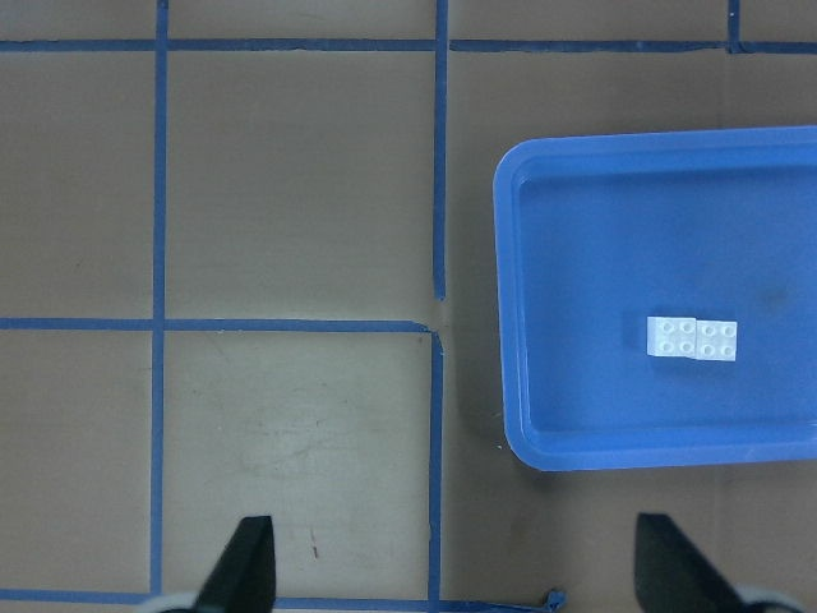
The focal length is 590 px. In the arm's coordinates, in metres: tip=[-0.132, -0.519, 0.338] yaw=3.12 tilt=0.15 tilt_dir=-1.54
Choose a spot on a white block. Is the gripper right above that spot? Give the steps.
White block: pixel (716, 344)
Spot straight below the gripper: (433, 389)
Error right in the picture: about 0.230 m
Error up in the picture: about 0.035 m
Picture right, in the arm's axes = (cos(yaw), sin(yaw)) = (cos(3.12), sin(3.12)) = (-1.000, 0.022)
Picture up, in the arm's axes = (-sin(yaw), cos(yaw)) = (-0.022, -1.000)
Move = error right * picture right + error up * picture up = 0.230 * (-1.000, 0.022) + 0.035 * (-0.022, -1.000) = (-0.231, -0.030) m
Goal = tip + move = (-0.132, -0.519) + (-0.231, -0.030) = (-0.363, -0.549) m
Distance to move = sqrt((-0.231)^2 + (-0.030)^2) = 0.233 m
Lined up (within 0.02 m)? 0.233 >= 0.02, so no
